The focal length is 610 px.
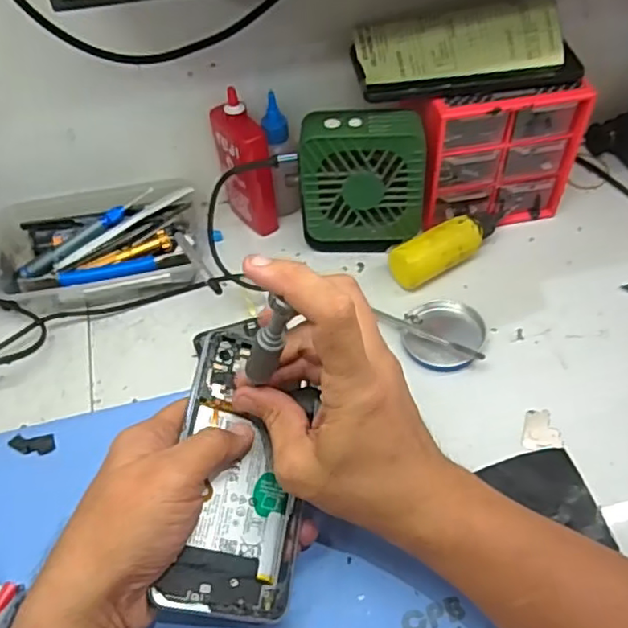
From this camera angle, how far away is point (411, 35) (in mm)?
487

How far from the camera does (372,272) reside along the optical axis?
0.527 metres

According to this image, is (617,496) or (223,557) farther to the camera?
(617,496)

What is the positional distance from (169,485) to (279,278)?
11.2cm

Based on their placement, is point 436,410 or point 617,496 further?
point 436,410

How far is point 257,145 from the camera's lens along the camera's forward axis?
0.507m

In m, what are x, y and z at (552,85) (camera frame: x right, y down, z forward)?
(0.183, -0.172, 0.476)

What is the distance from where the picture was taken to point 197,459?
308mm

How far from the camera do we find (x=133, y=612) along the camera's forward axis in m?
0.291

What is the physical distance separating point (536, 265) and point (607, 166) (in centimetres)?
16.5

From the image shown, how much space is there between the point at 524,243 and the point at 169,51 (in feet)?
1.056

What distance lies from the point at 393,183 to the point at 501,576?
311mm

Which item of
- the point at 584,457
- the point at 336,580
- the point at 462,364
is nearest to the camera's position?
the point at 336,580

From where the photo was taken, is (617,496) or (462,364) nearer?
(617,496)

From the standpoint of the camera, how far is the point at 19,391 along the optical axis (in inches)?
18.33

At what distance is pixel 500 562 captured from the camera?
0.288 meters

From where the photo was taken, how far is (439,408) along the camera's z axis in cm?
43.6

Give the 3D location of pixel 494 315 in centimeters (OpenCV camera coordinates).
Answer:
(14.7, 0.2, 49.1)

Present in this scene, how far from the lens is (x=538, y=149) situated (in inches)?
19.97

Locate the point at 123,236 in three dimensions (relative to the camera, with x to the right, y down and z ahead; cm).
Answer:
(-16.0, -6.3, 53.8)

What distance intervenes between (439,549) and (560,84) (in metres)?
0.366

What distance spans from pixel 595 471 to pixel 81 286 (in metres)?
0.412

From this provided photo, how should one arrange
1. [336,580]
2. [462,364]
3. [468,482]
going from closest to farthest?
[468,482], [336,580], [462,364]
